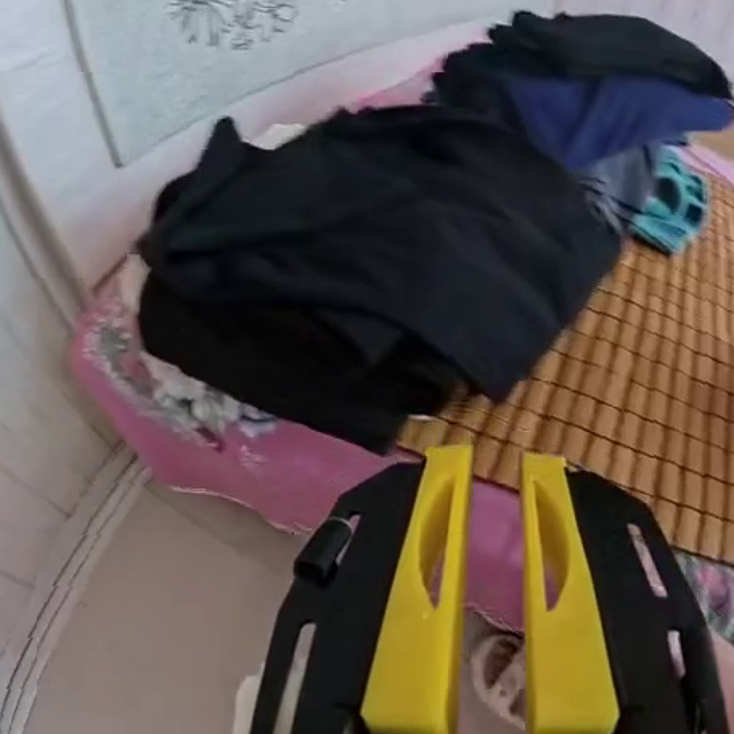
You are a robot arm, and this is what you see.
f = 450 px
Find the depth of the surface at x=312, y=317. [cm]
The camera is 34.9cm from the surface at x=312, y=317.

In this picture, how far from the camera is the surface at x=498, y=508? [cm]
Maybe 38.2cm.

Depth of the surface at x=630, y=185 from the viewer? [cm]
Close to 54.7cm.

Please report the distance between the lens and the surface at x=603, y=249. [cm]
It's roughly 40.3cm from the lens.

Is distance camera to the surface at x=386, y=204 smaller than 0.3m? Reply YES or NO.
NO

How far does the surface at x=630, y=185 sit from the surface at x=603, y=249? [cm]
Estimated: 24.2cm.

